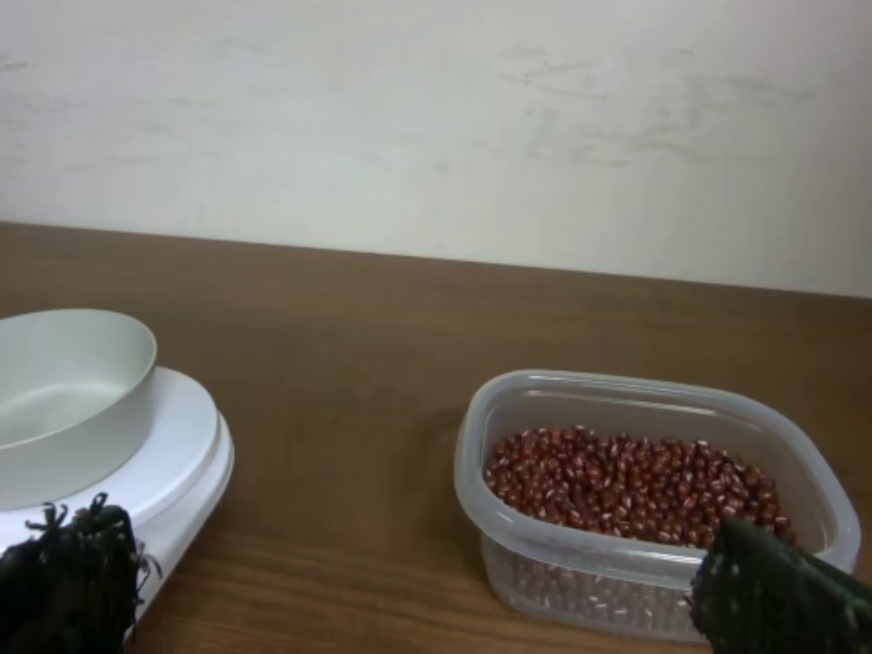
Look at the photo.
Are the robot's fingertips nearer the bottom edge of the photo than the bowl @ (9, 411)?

yes

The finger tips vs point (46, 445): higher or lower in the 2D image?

lower

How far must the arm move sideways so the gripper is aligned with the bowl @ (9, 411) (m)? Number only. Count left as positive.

+0.230

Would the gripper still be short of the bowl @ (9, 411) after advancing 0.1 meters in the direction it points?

yes

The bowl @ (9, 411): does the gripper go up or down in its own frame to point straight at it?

down

